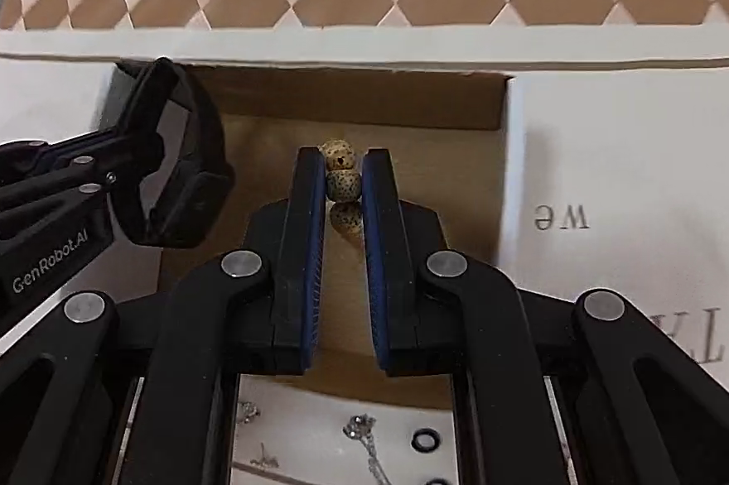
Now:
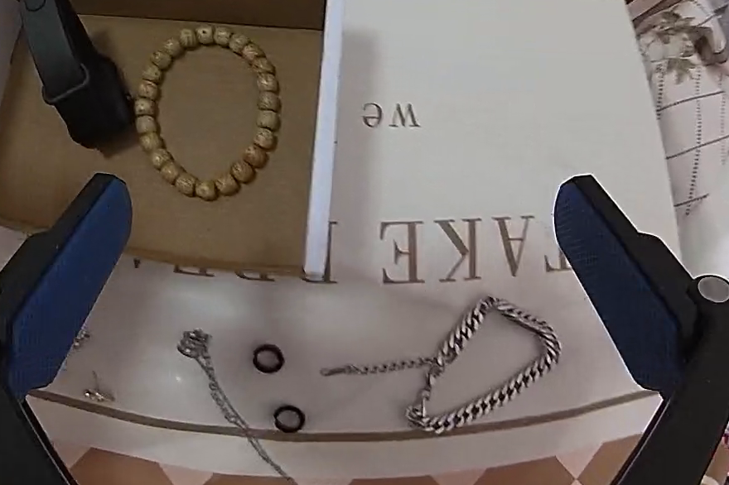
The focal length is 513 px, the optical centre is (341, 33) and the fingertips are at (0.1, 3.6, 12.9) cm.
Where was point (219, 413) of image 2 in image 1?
[374, 482]
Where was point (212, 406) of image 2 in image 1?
[368, 477]
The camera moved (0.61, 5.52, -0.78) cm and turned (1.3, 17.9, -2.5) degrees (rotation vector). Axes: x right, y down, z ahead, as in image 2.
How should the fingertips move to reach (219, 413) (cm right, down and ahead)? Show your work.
In image 1: (374, 482)
Lens distortion: too large to triangulate
Depth by eye ~ 17.2 cm
Right of the camera ~ -5.3 cm
Down from the camera ~ 16.5 cm
Offset = (right, down, depth) - fingertips = (-5.3, 16.5, 17.2) - (0.1, 3.6, 12.9) = (-5.4, 12.9, 4.3) cm
If I closed now, would that point be between the fingertips? no
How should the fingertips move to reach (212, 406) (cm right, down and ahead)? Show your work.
In image 1: (368, 477)
Lens distortion: too large to triangulate
Depth by eye ~ 17.3 cm
Right of the camera ~ -5.6 cm
Down from the camera ~ 16.2 cm
Offset = (right, down, depth) - fingertips = (-5.6, 16.2, 17.3) - (0.1, 3.6, 12.9) = (-5.7, 12.6, 4.4) cm
If I closed now, would that point be between the fingertips? no
